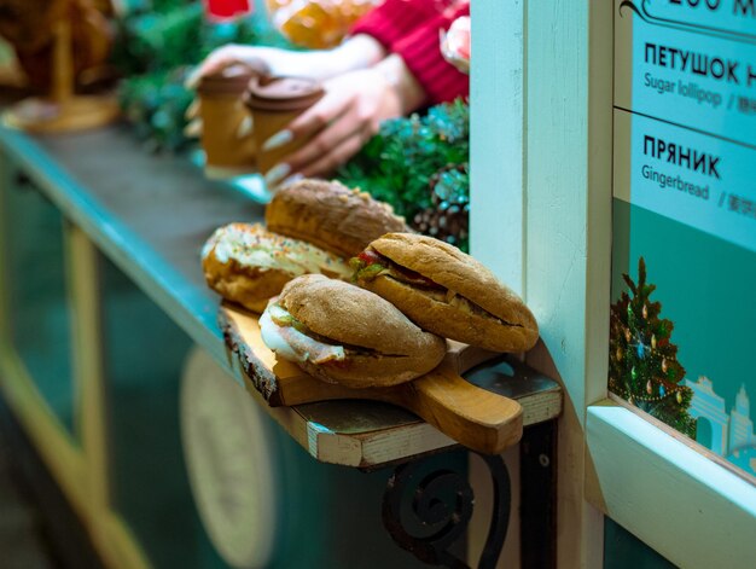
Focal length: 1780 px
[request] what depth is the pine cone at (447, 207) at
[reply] Estimated at 164 centimeters.
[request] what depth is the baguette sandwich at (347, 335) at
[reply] Estimated at 136 centimeters.
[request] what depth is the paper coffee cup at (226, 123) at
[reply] Estimated at 197 centimeters.
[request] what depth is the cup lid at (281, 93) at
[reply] Estimated at 187 centimeters.
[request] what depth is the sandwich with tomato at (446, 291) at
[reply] Estimated at 139 centimeters.
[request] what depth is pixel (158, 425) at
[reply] Estimated at 222 centimeters.
